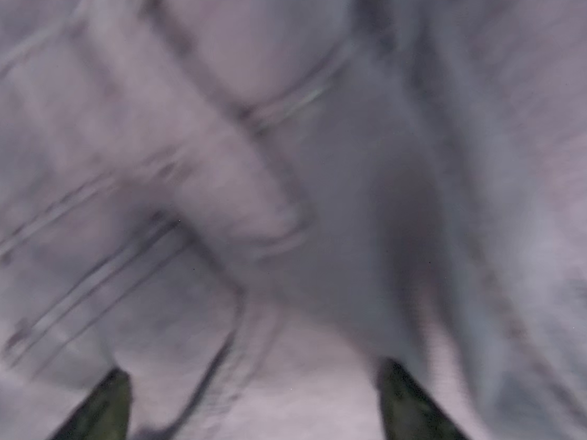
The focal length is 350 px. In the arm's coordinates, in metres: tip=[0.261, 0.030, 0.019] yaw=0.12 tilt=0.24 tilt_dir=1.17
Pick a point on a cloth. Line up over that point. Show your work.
Cloth: at (215, 219)
Spot straight below the gripper: (247, 358)
Gap right in the picture ≈ -0.008 m
Gap up in the picture ≈ 0.039 m
Picture right, in the arm's axes = (cos(yaw), sin(yaw)) = (cos(0.12), sin(0.12)) = (0.993, 0.120)
Picture up, in the arm's axes = (-sin(yaw), cos(yaw)) = (-0.120, 0.993)
Move = gap right · picture right + gap up · picture up = -0.008 · (0.993, 0.120) + 0.039 · (-0.120, 0.993) = (-0.013, 0.038) m
Goal = tip + move = (0.261, 0.030) + (-0.013, 0.038) = (0.248, 0.068) m
Length of the move = √((-0.013)² + 0.038²) = 0.040 m
Lined up before the move (within 0.02 m)? 0.040 ≥ 0.02, so no
